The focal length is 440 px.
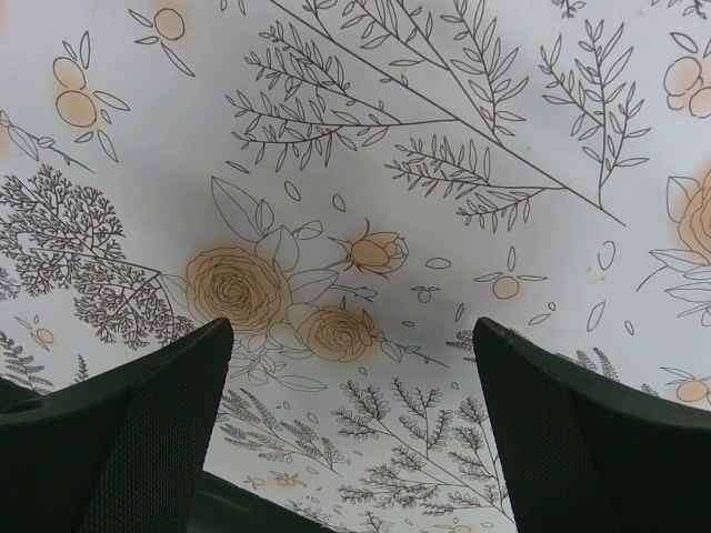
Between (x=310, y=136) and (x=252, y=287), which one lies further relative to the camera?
(x=252, y=287)

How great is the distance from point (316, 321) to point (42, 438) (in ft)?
0.360

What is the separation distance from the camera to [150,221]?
151mm

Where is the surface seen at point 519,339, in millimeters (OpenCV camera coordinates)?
(46, 19, 122)

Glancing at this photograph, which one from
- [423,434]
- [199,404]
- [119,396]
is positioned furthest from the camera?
[423,434]

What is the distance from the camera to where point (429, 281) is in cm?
15.3

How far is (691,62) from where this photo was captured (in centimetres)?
11.4

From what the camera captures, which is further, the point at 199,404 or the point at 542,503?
the point at 199,404

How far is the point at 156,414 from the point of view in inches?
3.68

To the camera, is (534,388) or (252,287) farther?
(252,287)

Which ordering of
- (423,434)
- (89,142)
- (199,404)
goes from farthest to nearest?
1. (423,434)
2. (89,142)
3. (199,404)

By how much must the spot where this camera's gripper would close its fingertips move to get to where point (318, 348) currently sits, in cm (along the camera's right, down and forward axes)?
(-1.3, 1.1, 2.3)

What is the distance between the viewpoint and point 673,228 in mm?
136

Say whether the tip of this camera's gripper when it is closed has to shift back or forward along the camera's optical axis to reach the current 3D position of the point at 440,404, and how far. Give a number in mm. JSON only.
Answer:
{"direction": "forward", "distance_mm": 33}

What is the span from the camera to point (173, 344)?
11.6cm

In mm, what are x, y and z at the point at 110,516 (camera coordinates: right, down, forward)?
(-44, 44, 77)

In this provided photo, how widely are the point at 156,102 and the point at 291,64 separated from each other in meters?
0.044

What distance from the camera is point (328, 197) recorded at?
0.141 meters

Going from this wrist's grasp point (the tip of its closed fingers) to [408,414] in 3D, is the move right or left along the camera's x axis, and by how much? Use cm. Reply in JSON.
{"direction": "right", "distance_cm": 2.4}

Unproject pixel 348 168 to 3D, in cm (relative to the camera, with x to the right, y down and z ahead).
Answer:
(-0.2, -3.2, 13.6)

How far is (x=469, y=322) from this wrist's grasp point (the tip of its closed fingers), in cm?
4.4

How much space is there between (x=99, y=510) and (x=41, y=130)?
4.79 inches

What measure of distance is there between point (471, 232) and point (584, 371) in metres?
0.059

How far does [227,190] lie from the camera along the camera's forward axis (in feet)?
0.470

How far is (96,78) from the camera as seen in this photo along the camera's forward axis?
0.129 meters

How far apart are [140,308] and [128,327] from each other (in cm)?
1.2

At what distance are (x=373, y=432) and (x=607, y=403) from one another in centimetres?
13.2
